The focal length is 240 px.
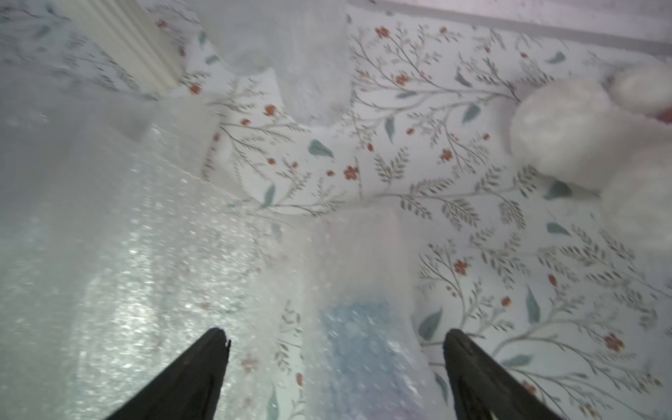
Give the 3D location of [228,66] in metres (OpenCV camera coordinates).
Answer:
(-0.140, -0.175, 0.311)

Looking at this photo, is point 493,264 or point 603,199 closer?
point 603,199

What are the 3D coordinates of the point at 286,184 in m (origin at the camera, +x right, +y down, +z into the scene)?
(-0.056, -0.027, 0.270)

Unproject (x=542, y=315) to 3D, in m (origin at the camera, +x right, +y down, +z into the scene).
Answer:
(0.192, 0.092, 0.225)

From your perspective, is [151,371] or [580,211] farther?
[580,211]

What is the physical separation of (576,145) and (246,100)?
13.45 inches

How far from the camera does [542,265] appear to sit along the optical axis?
0.237 metres

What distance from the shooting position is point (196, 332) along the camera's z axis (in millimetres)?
233

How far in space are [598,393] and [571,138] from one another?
0.672 ft

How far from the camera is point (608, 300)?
0.226 meters

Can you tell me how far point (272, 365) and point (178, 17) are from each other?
0.446 m

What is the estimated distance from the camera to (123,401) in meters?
0.220

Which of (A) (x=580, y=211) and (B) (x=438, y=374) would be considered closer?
(B) (x=438, y=374)

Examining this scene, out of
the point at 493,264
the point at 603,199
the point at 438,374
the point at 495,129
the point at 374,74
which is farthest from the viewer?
the point at 374,74

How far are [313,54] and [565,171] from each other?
0.249 metres

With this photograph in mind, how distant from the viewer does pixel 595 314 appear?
8.82 inches

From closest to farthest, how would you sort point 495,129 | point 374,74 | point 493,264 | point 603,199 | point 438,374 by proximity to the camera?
point 603,199 < point 438,374 < point 493,264 < point 495,129 < point 374,74

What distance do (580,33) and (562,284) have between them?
0.329 meters

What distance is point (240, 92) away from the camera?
305 mm

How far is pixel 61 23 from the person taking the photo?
0.350m

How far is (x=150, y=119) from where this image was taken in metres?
0.299

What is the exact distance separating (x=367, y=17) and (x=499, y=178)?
0.871ft

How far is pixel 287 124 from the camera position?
290 mm
